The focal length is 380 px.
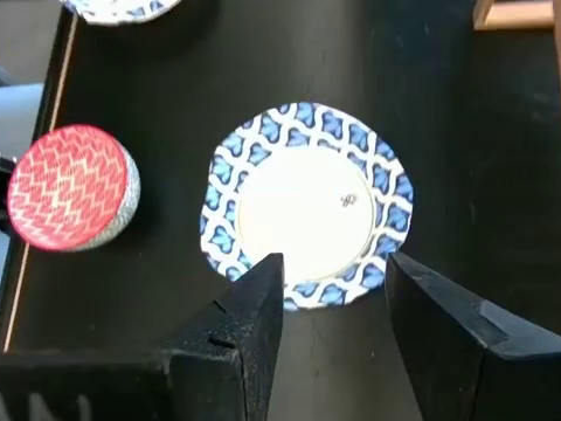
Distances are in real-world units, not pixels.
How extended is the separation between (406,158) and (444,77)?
0.312 ft

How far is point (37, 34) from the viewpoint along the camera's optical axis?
184.9 cm

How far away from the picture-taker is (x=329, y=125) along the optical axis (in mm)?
345

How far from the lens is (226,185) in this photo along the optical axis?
357mm

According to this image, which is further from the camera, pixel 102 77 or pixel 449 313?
pixel 102 77

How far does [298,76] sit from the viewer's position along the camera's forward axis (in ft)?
1.328

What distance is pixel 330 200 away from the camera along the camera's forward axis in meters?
0.362

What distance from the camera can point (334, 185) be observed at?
365 millimetres

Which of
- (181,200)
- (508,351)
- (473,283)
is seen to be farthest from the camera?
(181,200)

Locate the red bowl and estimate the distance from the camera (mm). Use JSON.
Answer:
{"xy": [69, 186], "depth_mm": 368}

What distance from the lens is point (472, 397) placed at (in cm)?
6.2

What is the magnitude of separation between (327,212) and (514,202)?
0.561 feet

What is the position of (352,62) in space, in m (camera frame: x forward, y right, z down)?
(0.395, 0.076, -0.156)

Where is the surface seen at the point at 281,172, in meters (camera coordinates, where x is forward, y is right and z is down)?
(0.377, 0.001, -0.038)

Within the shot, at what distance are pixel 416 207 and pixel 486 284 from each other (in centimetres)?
9.1

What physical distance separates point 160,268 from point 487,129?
348mm

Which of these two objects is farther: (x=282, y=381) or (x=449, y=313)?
(x=282, y=381)

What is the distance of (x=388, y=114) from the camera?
0.374 metres
